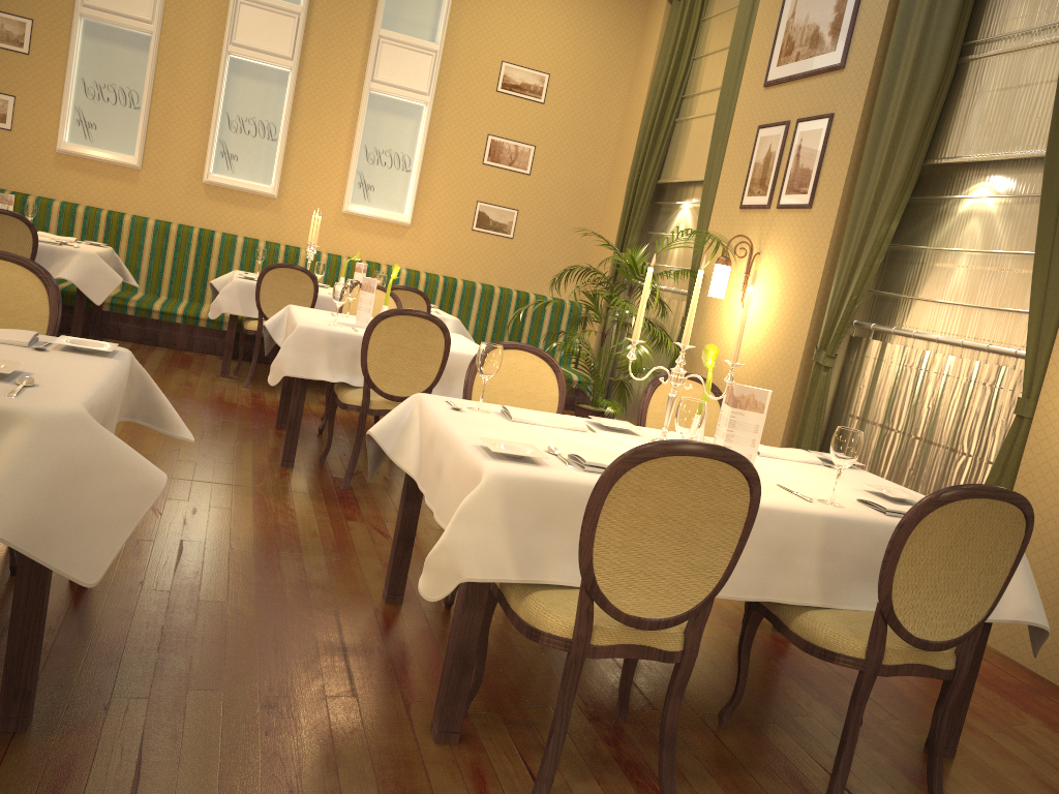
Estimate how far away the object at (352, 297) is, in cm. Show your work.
Edges: (353, 277), (349, 314)
Real size ≈ 22.5 cm
Size in the image = √((353 - 349)² + (314 - 277)²) = 37 px
Focal length ≈ 920 px
Depth = focal length · real size / size in the image = 920 · 22.5 / 37 = 559.5 cm
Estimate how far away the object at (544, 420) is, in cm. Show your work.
Edges: (502, 412), (587, 426)
Real size ≈ 29.4 cm
Size in the image = √((587 - 502)² + (426 - 412)²) = 86 px
Depth = focal length · real size / size in the image = 920 · 29.4 / 86 = 314.5 cm
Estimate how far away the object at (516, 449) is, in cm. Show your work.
Edges: (481, 444), (545, 454)
Real size ≈ 17.3 cm
Size in the image = √((545 - 481)² + (454 - 444)²) = 65 px
Depth = focal length · real size / size in the image = 920 · 17.3 / 65 = 244.9 cm
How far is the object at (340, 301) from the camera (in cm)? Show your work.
Edges: (337, 281), (336, 324)
Real size ≈ 22.5 cm
Size in the image = √((337 - 336)² + (324 - 281)²) = 43 px
Depth = focal length · real size / size in the image = 920 · 22.5 / 43 = 481.4 cm
